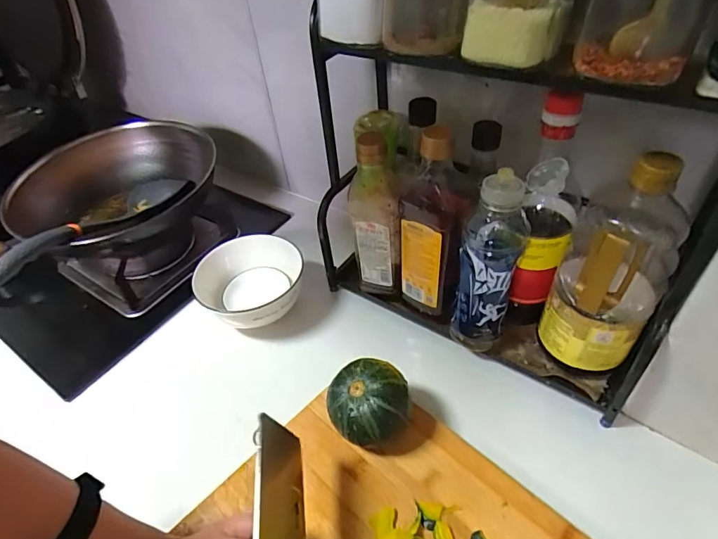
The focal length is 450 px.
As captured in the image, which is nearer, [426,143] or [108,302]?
[426,143]

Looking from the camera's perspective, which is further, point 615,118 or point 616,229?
point 615,118

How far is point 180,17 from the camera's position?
2.421 ft

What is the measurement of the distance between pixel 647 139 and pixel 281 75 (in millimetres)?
661

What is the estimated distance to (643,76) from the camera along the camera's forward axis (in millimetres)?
309

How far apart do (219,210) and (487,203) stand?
536 millimetres

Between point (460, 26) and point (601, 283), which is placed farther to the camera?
point (601, 283)

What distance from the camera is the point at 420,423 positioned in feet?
1.615

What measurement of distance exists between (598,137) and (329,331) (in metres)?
0.399

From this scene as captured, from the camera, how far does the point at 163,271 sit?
0.717 meters

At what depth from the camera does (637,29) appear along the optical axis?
1.047 ft

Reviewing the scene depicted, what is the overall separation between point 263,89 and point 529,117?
0.465 metres

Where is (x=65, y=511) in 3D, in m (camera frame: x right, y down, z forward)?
(-0.221, 0.183, 0.333)

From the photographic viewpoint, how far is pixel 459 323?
536 mm

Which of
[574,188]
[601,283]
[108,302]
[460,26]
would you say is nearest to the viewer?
[460,26]

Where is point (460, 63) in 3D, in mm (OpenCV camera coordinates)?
(86, -175, 380)

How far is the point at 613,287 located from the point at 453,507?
269mm

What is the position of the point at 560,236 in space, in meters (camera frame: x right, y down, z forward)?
(0.217, -0.036, 0.483)

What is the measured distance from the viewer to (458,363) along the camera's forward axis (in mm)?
566

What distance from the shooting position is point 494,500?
434 mm

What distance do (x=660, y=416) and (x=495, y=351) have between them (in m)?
0.178

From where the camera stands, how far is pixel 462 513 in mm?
429

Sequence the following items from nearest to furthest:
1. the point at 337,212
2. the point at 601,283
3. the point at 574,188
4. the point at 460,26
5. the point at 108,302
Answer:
the point at 460,26
the point at 601,283
the point at 574,188
the point at 108,302
the point at 337,212
